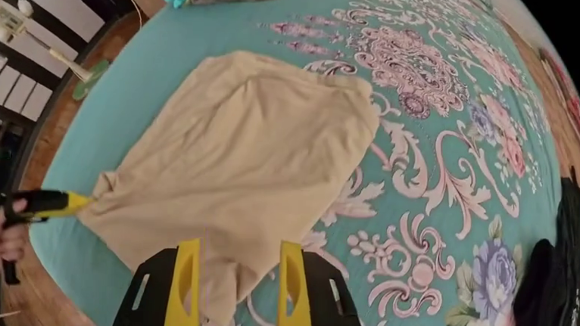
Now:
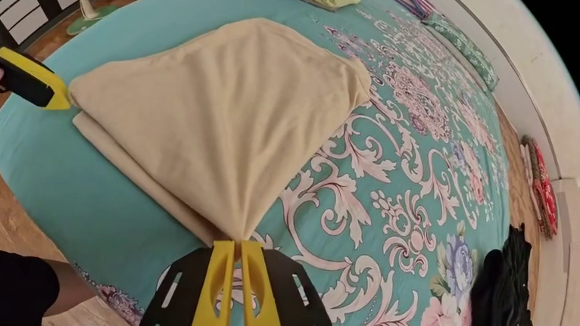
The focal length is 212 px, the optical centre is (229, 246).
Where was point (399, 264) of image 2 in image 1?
[394, 311]
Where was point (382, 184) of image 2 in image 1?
[364, 220]
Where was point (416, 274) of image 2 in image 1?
[423, 314]
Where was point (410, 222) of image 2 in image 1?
[411, 255]
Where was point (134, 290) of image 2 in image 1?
out of view
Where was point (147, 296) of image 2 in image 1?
out of view
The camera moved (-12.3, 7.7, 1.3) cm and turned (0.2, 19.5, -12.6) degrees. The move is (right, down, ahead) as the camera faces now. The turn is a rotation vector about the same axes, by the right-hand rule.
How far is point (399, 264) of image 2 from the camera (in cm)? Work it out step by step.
In image 1: (394, 311)
Lens distortion: too large to triangulate
Depth by eye ~ 21.3 cm
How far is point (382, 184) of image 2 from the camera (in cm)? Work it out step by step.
In image 1: (364, 220)
Lens distortion: too large to triangulate
Depth by eye ~ 22.3 cm
